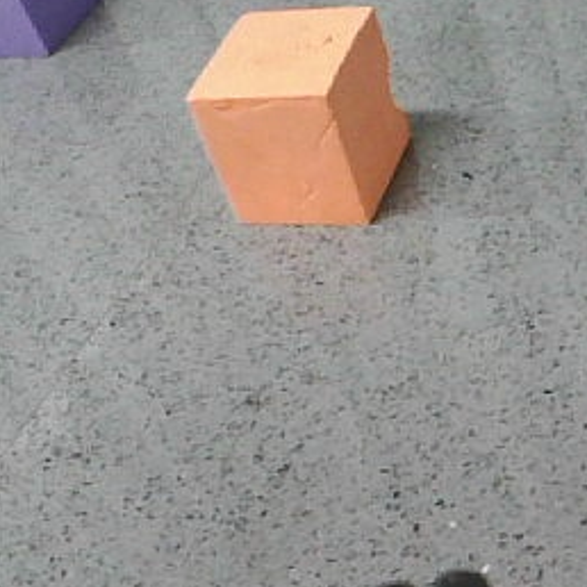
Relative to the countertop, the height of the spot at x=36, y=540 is 0.0 centimeters.
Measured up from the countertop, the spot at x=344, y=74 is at 5.7 centimeters.
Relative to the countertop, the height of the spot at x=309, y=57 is 6.1 centimeters.
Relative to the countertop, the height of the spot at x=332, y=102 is 5.4 centimeters.
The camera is 27.2 centimeters above the countertop.
